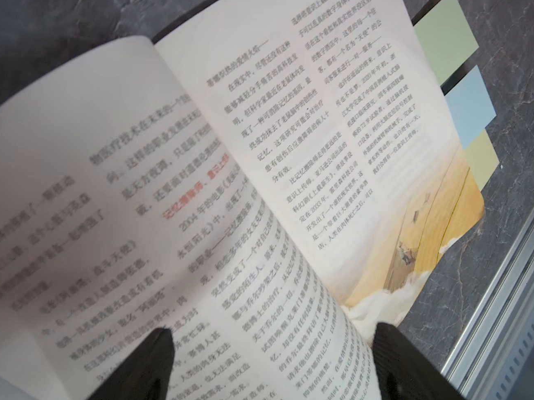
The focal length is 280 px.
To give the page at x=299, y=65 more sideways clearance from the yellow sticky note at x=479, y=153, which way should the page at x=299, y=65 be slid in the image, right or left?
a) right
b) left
b)
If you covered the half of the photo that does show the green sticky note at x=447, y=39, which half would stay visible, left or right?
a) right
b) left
b)
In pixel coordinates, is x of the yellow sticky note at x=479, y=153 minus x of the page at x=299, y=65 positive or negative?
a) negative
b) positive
b)
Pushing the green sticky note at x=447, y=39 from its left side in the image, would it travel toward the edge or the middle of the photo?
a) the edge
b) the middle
a)
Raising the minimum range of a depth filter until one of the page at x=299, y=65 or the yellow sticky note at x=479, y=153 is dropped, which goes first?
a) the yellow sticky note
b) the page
b)
